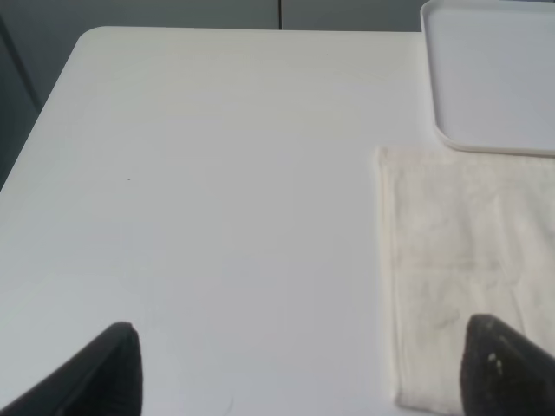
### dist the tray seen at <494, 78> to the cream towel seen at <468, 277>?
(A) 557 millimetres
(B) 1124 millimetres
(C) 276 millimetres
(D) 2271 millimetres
C

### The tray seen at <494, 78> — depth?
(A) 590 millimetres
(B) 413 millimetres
A

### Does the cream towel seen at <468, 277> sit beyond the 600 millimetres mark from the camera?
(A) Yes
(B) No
B

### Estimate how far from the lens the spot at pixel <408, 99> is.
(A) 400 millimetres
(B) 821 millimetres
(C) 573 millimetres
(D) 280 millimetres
C

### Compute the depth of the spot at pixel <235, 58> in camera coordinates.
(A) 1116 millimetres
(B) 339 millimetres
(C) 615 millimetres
C

